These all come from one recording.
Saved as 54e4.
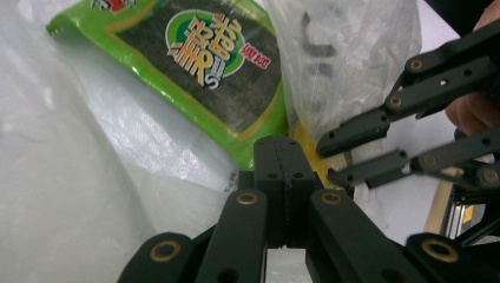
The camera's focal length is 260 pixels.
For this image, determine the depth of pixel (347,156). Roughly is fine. 14 centimeters.
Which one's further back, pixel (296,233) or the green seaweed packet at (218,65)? The green seaweed packet at (218,65).
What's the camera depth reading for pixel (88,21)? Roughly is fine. 13 centimeters.
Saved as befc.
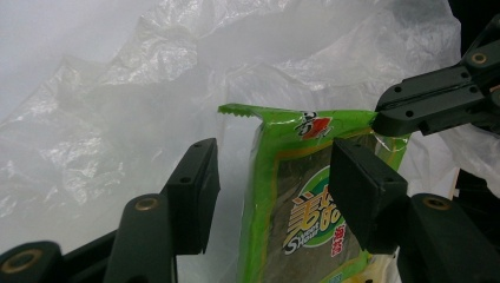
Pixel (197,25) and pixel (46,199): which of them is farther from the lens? Pixel (197,25).
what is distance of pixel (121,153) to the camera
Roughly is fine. 15 centimeters.
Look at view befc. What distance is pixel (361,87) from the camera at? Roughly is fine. 28 centimeters.
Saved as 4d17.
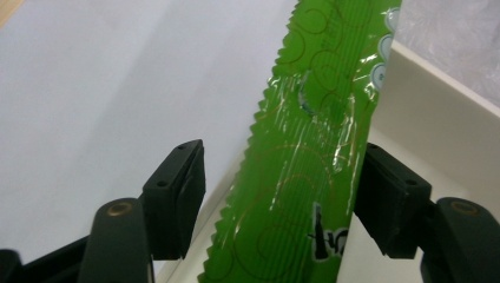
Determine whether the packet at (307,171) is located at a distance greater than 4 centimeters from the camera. Yes.
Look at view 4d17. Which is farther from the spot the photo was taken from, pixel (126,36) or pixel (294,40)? Pixel (126,36).
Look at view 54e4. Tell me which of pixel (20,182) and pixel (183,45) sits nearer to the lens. Pixel (20,182).
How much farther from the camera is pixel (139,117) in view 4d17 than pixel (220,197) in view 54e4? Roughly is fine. 4 centimeters.
